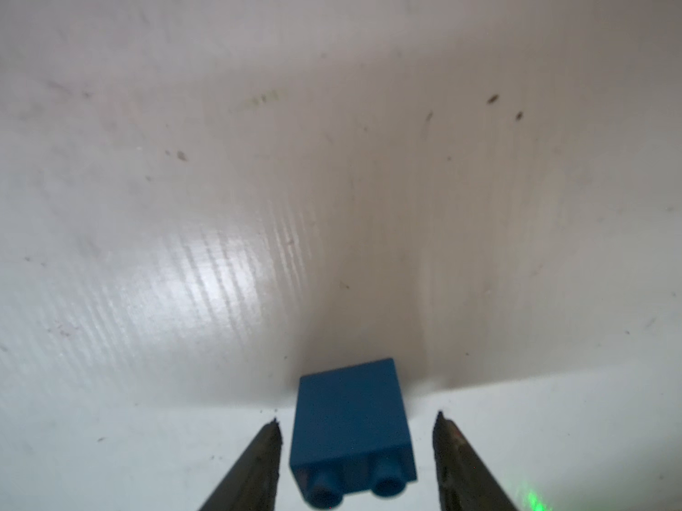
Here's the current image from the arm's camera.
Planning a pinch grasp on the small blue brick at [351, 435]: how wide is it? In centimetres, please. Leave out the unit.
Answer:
3.1
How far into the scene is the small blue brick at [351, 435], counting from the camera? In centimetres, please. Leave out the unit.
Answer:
8.2
